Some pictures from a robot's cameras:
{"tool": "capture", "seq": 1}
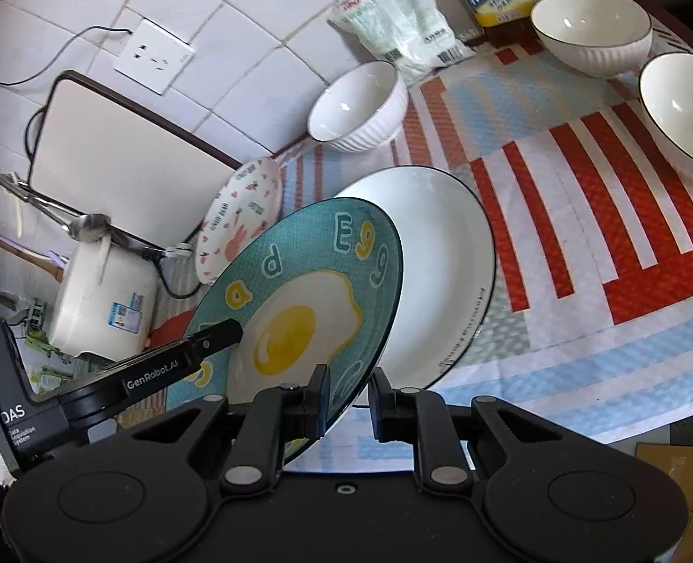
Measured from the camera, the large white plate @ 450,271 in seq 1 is 0.257 m away.
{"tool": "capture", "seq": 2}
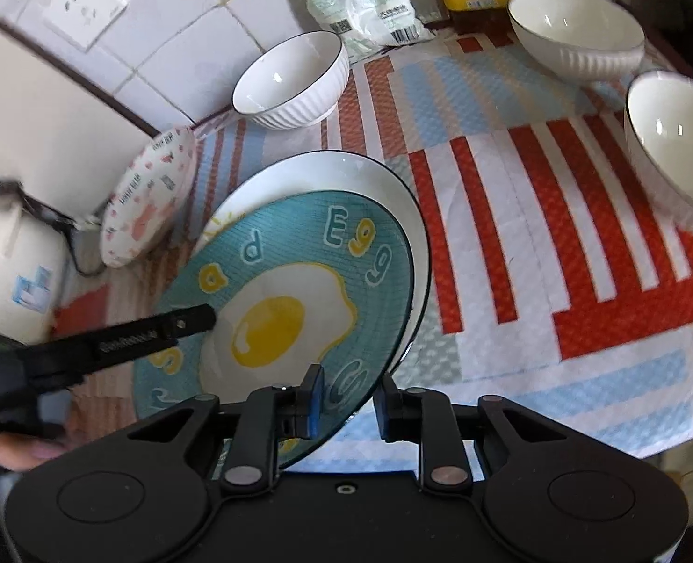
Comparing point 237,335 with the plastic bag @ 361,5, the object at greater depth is the plastic bag @ 361,5.
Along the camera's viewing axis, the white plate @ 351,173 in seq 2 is 0.209 m out.
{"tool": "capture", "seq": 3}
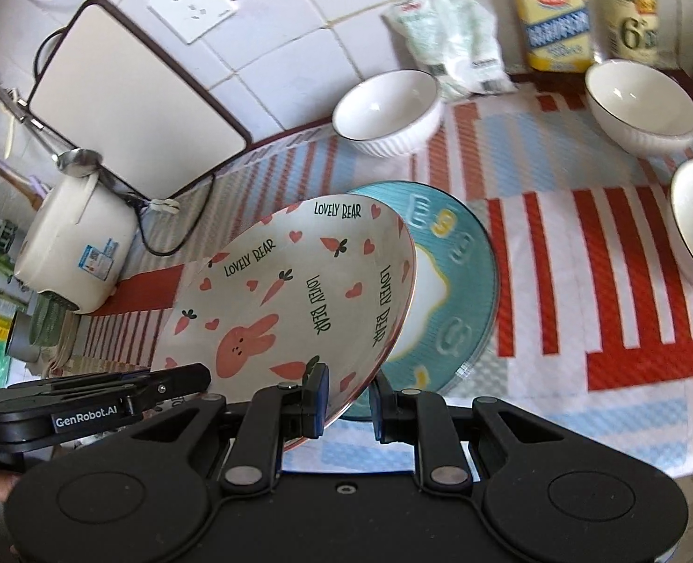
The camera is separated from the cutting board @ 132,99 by 0.392 m.
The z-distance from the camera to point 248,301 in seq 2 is 0.211 m.
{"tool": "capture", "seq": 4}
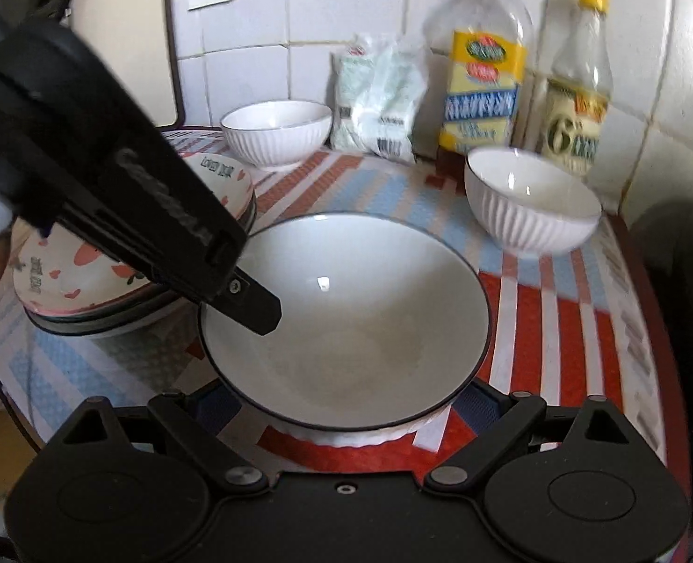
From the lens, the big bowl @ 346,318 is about 0.165 m away.
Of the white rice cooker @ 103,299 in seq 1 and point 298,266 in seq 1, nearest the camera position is point 298,266 in seq 1.
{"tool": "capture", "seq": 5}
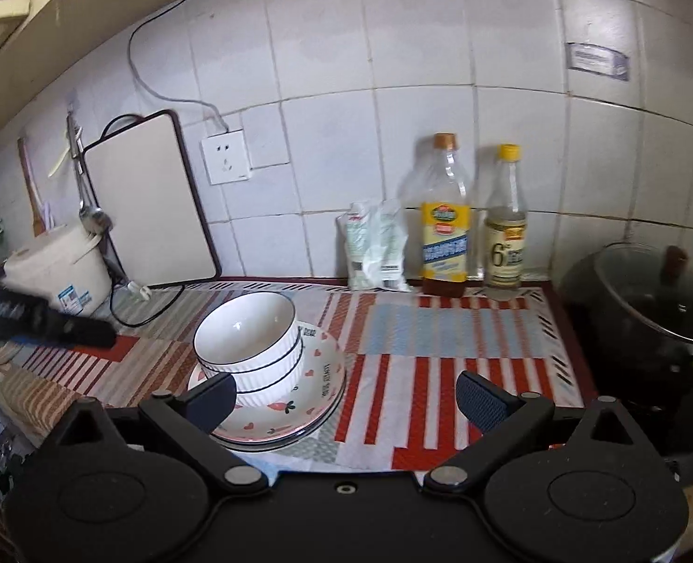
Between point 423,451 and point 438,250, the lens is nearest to point 423,451.
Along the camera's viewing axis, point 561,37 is 0.341 m out.
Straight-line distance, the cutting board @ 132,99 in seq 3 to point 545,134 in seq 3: 0.542 m.
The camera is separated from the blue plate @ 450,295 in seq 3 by 0.246 m.
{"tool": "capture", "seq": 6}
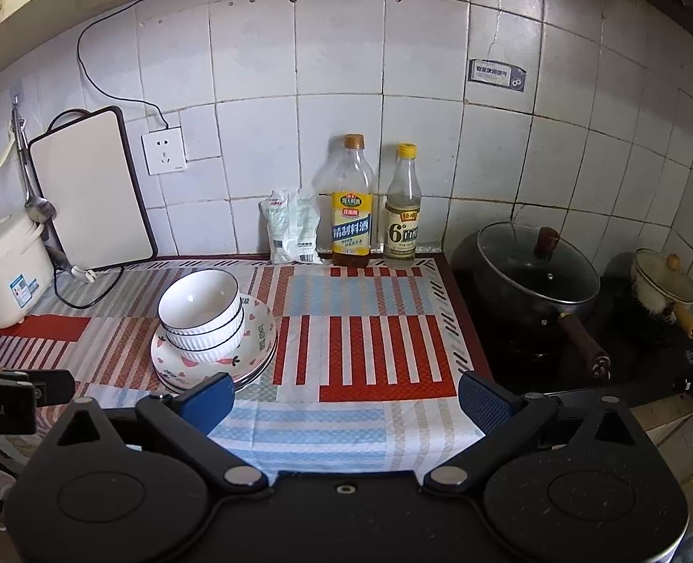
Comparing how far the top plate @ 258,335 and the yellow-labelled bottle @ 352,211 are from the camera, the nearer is the top plate.
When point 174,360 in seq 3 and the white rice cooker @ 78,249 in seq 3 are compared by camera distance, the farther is the white rice cooker @ 78,249 in seq 3.
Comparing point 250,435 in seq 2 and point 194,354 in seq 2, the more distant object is point 194,354 in seq 2.
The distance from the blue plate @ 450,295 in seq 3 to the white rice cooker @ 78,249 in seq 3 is 0.608 m.
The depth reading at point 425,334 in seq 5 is 0.488 m.
